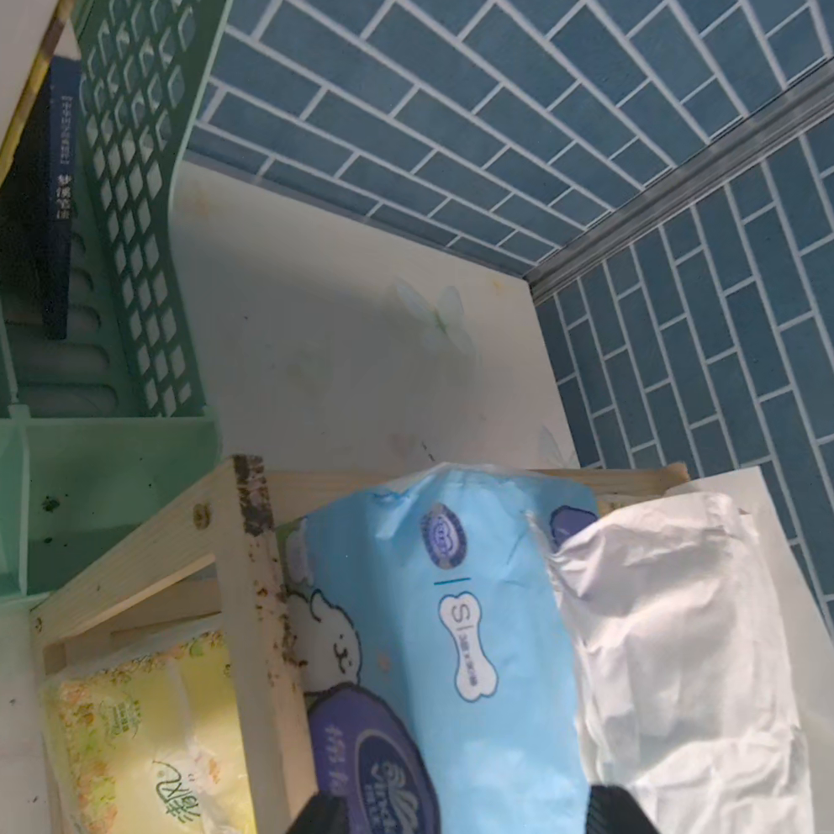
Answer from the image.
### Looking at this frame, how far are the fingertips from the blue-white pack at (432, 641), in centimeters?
Roughly 3.5 centimeters.

